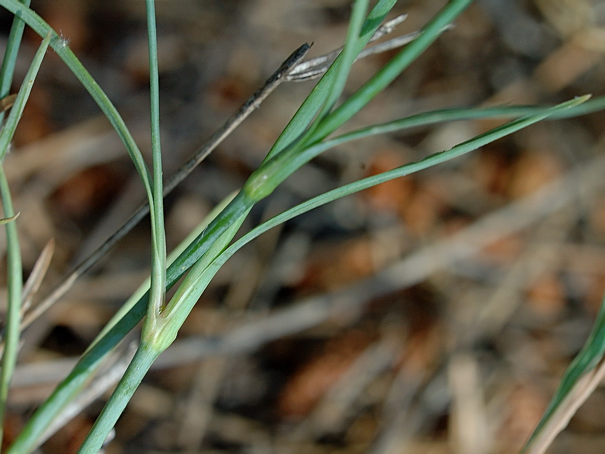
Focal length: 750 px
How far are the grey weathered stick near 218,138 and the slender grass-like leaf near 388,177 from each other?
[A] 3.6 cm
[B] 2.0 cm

[A] 3.6 cm

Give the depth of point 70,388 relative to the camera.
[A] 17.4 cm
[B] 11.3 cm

[B] 11.3 cm

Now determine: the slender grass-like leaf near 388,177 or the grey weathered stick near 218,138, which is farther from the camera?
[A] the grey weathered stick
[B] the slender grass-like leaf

[A] the grey weathered stick

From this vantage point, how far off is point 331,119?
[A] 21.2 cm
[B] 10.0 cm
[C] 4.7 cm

[B] 10.0 cm

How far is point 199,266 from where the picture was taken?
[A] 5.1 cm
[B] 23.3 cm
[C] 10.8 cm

[C] 10.8 cm

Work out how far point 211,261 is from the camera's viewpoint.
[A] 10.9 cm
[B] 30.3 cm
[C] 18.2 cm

[A] 10.9 cm

